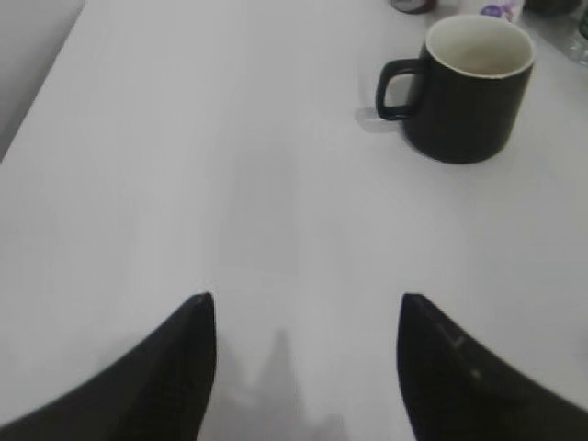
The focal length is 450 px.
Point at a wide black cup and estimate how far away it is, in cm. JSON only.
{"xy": [469, 87], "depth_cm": 32.4}
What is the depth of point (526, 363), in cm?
27.3
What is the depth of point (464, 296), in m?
0.30
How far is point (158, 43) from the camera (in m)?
0.50
